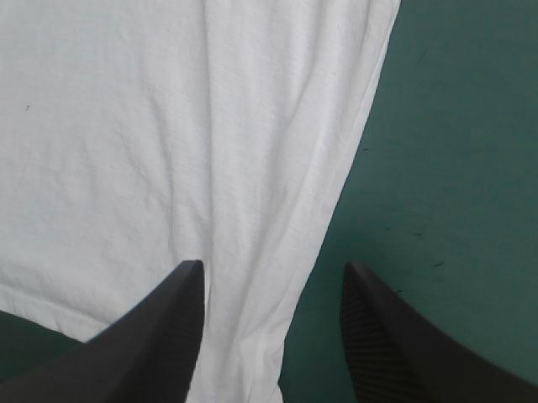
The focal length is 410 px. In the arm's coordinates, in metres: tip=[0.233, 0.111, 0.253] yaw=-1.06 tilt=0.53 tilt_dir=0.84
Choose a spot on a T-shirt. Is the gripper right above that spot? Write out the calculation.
T-shirt: at (169, 133)
Spot straight below the gripper: (314, 261)
Offset right in the picture ≈ -0.111 m
Offset up in the picture ≈ 0.093 m
Picture right, in the arm's axes = (cos(yaw), sin(yaw)) = (cos(-1.06), sin(-1.06)) = (0.489, -0.872)
Picture up, in the arm's axes = (-sin(yaw), cos(yaw)) = (0.872, 0.489)
Move = offset right · picture right + offset up · picture up = -0.111 · (0.489, -0.872) + 0.093 · (0.872, 0.489) = (0.027, 0.142) m
Target = tip + move = (0.233, 0.111) + (0.027, 0.142) = (0.260, 0.253) m
Distance to move = √(0.027² + 0.142²) = 0.145 m
Lined up (within 0.02 m)? 0.145 ≥ 0.02, so no
